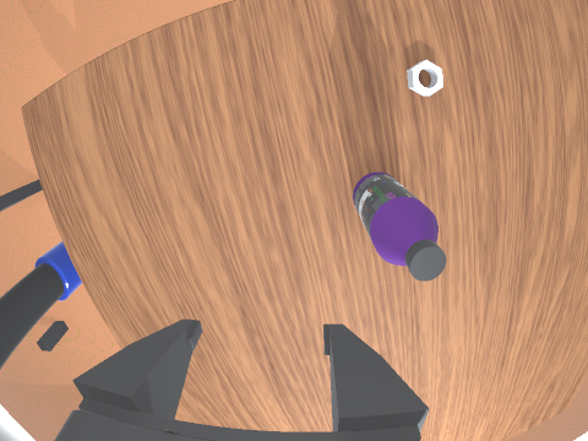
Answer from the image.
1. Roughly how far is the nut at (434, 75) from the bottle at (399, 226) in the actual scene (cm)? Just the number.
21
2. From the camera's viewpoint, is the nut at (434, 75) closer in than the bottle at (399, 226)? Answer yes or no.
No.
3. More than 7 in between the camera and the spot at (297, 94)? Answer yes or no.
Yes.
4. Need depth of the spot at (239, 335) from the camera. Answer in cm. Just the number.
47
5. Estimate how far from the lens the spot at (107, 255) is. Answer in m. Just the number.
0.43
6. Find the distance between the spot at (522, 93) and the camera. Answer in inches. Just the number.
13
